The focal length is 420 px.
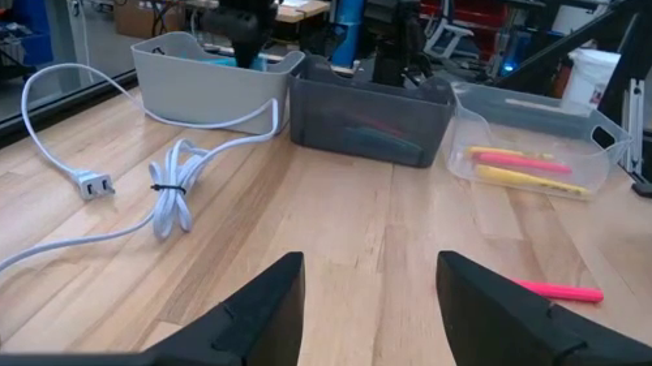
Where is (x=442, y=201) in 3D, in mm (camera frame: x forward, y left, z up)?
(449, -125, -20)

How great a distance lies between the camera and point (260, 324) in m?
0.067

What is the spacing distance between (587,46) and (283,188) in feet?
1.840

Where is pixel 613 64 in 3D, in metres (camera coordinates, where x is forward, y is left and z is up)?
(0.655, -0.453, 0.187)

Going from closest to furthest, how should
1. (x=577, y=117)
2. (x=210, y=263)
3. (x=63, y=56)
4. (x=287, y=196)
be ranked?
1. (x=210, y=263)
2. (x=287, y=196)
3. (x=577, y=117)
4. (x=63, y=56)

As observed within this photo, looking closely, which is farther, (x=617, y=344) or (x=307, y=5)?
(x=307, y=5)

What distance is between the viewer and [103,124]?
506 millimetres

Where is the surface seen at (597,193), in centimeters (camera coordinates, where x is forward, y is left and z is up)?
(51.7, -34.1, -1.3)

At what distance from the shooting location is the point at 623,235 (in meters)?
0.433

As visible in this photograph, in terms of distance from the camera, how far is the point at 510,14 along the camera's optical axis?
3855 mm

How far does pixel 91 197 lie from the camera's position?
371 mm

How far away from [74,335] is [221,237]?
0.414 ft

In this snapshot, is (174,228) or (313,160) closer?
(174,228)

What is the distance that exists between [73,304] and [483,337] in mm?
273

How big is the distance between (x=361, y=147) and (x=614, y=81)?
451mm

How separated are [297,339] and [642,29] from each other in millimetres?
747

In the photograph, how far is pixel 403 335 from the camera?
0.278 meters

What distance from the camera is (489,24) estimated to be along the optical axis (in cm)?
415.6

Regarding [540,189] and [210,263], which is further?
[540,189]

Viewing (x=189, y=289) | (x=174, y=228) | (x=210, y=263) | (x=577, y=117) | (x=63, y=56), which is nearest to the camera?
(x=189, y=289)

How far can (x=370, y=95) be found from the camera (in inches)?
18.47

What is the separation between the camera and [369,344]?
268 mm

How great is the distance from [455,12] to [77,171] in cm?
440.0
